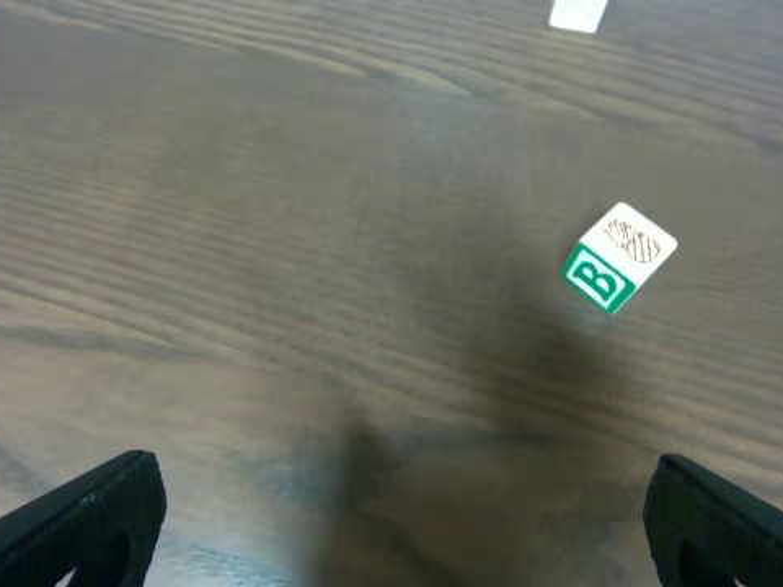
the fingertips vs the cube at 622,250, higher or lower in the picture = Lower.
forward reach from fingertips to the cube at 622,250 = 5.2 inches.
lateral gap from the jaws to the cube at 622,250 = Right by 3.6 inches.
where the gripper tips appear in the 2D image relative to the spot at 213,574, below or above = Above.
